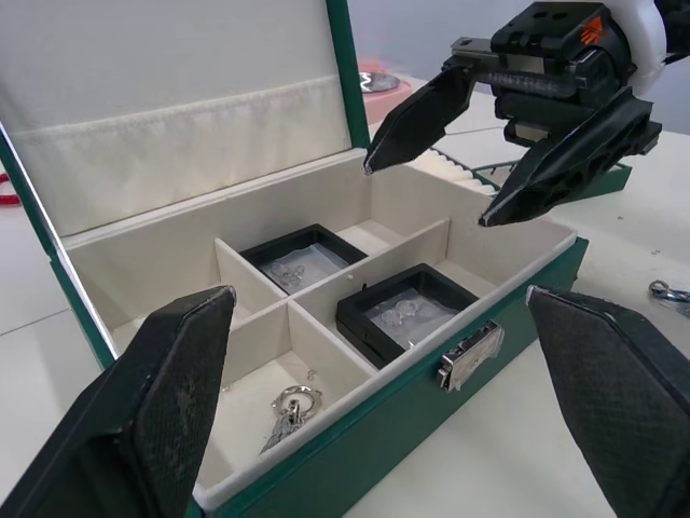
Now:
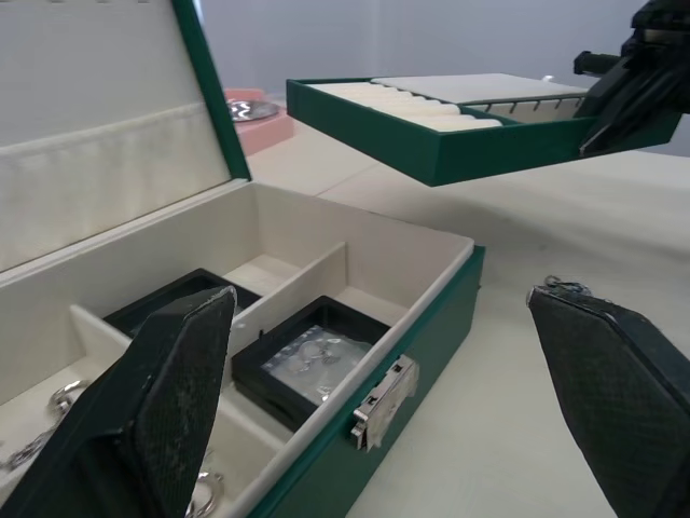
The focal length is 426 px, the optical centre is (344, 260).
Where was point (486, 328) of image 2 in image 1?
hidden
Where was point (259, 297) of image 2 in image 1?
[365, 256]
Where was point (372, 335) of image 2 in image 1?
[462, 304]
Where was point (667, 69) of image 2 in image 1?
out of view
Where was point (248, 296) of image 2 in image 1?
[356, 253]
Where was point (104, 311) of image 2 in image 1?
[240, 247]
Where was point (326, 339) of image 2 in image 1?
[419, 301]
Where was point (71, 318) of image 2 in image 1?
[215, 249]
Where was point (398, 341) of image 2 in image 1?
[488, 308]
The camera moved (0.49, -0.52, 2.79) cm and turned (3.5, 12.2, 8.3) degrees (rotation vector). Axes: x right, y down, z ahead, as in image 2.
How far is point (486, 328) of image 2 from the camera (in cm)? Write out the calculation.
In image 1: hidden, so can't triangulate
Estimated depth ≈ 25.3 cm
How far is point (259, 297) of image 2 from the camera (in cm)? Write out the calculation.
In image 1: (365, 256)
Lens distortion: small
With the camera's turn undone = (365, 256) rotated by (-3.5, -12.2, -8.3) degrees = (275, 286)
Parallax in x = 275 - 259 = 16 px
Pixels from centre = 275 - 344 = -69 px
Depth = (focal length × move right - pixels from centre × move ahead) / parallax = (426 × 0.49 - (-69) × 2.79) / 16 = (208.74 - (-192.51)) / 16 = 401.25 / 16 = 25.1 cm
